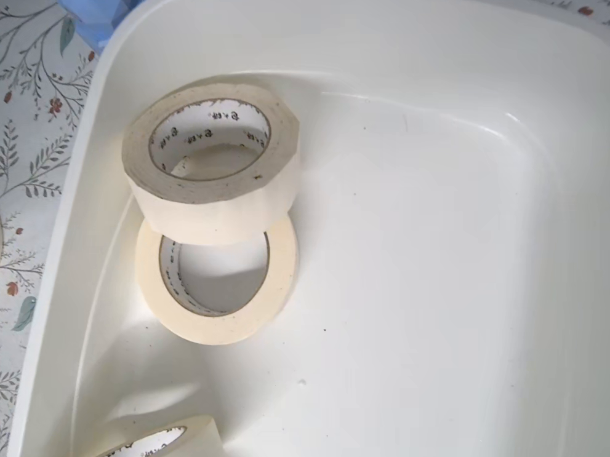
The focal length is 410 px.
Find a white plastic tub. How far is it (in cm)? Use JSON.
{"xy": [447, 373], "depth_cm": 30.4}
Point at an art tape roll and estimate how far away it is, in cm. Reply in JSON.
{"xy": [209, 147], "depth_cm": 31.3}
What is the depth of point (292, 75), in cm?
31.8
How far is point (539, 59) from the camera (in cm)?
25.2
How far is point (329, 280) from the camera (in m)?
0.320
